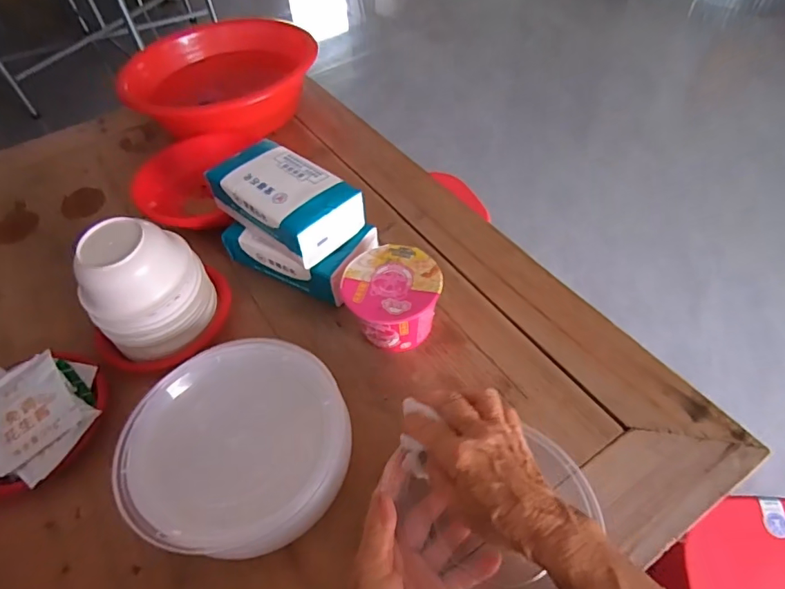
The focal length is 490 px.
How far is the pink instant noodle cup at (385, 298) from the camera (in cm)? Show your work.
Edge pixels: (392, 244), (392, 352)
True size ≈ 11.1 cm
Size in pixels = 352 - 244 = 108 px
Distance from the camera = focal length × true size / size in pixels = 490 × 11.1 / 108 = 50.4 cm
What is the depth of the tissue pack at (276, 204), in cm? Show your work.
Edge pixels: (227, 160), (346, 242)
True size ≈ 15.9 cm
Size in pixels = √((346 - 227)² + (242 - 160)²) = 145 px
Distance from the camera = focal length × true size / size in pixels = 490 × 15.9 / 145 = 53.7 cm
